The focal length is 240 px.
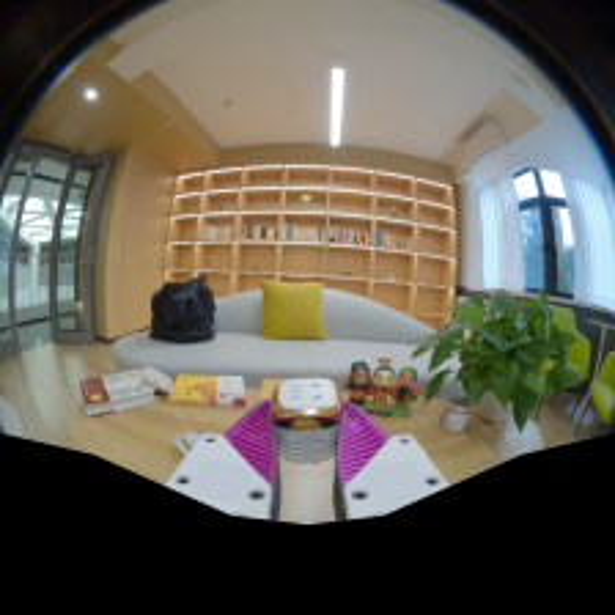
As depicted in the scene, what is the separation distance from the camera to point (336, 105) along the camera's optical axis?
4.496 ft

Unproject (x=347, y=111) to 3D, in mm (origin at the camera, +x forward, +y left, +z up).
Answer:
(1773, -395, 1959)

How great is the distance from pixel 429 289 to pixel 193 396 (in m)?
3.10

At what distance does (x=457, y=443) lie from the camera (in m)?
0.38

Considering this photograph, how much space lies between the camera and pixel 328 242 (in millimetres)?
2784

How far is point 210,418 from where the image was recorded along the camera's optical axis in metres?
0.47

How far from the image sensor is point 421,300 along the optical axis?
2.93 m

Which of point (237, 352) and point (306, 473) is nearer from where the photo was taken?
point (306, 473)

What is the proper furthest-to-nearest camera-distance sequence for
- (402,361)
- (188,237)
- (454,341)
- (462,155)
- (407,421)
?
(188,237) > (462,155) > (402,361) > (407,421) > (454,341)

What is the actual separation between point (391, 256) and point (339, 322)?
1.77 metres

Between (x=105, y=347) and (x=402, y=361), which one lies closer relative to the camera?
(x=402, y=361)

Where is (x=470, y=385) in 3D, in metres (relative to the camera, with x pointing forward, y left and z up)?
(0.415, -0.357, -0.173)

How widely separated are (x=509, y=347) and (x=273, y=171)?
10.124 feet

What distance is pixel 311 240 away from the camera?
287.8 centimetres

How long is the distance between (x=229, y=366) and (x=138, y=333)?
2.371 ft

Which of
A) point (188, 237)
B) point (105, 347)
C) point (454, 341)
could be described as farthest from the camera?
point (188, 237)

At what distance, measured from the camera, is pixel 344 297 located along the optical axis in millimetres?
1619

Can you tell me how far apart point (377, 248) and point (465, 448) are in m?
2.66

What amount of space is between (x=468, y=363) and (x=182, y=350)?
112.8 cm

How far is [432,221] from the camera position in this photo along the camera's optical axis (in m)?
2.82

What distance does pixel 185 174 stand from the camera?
262.6 centimetres

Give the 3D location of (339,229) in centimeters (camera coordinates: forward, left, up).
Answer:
(284.2, -38.3, 95.3)

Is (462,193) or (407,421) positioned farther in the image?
(462,193)
